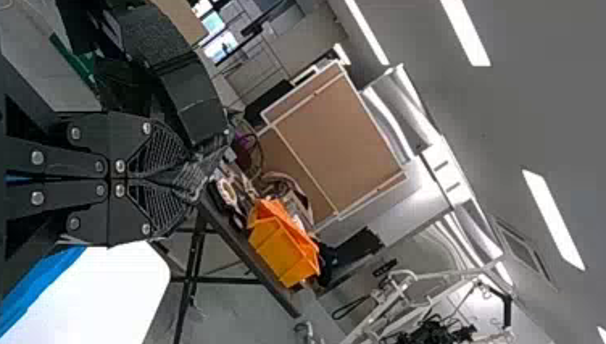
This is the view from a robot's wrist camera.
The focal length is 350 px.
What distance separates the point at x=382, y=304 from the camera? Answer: roughly 11.1 ft
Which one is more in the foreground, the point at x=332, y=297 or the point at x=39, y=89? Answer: the point at x=39, y=89
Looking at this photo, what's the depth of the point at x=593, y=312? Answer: roughly 12.8 ft
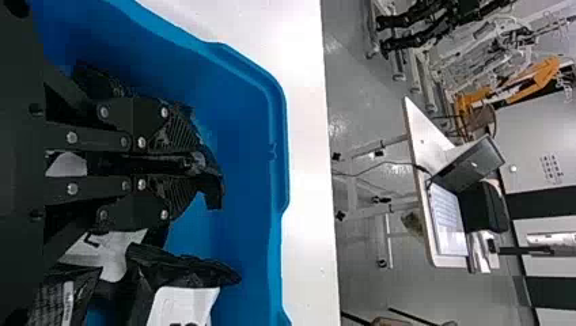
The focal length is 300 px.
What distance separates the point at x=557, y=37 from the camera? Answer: roughly 17.4 ft
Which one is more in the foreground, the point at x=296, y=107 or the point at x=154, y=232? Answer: the point at x=154, y=232
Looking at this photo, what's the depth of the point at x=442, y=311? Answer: roughly 9.4 ft
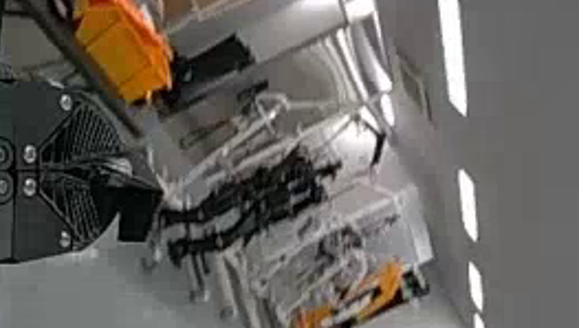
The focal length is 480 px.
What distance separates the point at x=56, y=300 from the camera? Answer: roughly 6.5 ft
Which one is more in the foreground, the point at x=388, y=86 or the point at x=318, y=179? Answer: the point at x=318, y=179
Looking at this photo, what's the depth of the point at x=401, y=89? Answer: roughly 19.8 ft
